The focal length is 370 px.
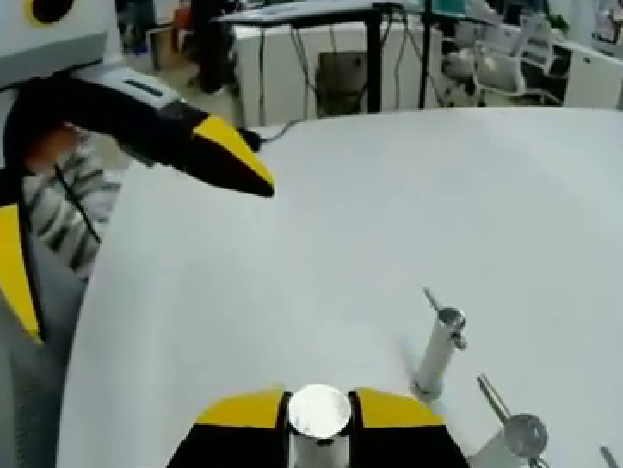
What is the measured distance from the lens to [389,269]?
0.888ft

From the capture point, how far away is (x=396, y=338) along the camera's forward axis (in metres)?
0.22

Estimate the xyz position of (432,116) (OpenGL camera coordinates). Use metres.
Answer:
(0.195, 0.189, -0.541)

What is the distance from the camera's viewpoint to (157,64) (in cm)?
453.5

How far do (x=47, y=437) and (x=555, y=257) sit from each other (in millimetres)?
422

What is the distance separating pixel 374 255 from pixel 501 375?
13.6 centimetres

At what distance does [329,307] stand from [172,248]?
14.9 cm

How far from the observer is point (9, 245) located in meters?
0.11

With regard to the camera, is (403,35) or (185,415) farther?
(403,35)

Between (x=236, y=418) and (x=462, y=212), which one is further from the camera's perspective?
(x=462, y=212)

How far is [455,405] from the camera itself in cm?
17.7

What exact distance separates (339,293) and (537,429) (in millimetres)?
168

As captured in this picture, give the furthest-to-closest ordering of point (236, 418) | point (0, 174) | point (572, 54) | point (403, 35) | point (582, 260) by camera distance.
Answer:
point (572, 54)
point (403, 35)
point (582, 260)
point (0, 174)
point (236, 418)

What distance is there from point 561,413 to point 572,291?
0.372ft

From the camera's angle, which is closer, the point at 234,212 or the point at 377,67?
the point at 234,212

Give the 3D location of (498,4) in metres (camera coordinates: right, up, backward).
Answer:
(2.853, 3.498, -4.217)

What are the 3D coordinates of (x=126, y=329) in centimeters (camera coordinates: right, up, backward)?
(-13.1, -6.8, -22.9)

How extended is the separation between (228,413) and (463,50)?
7.907ft

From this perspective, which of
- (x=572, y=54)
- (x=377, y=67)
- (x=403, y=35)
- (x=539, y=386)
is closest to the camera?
(x=539, y=386)

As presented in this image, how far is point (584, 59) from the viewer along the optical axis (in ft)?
7.64

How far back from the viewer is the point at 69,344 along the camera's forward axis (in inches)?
9.04

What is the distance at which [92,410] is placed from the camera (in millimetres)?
174

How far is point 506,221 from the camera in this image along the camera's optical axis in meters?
0.31
